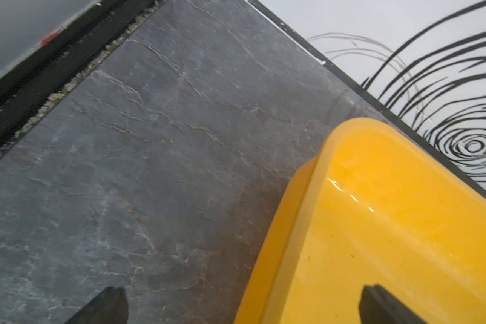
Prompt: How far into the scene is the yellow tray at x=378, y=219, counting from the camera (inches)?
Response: Approx. 9.1 in

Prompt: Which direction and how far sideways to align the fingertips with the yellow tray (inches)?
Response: Right: 5.0 in

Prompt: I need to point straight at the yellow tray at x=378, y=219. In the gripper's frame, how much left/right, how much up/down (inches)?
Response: Right: 5.0 in, down: 2.7 in

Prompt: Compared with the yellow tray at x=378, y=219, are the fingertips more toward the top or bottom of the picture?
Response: Bottom

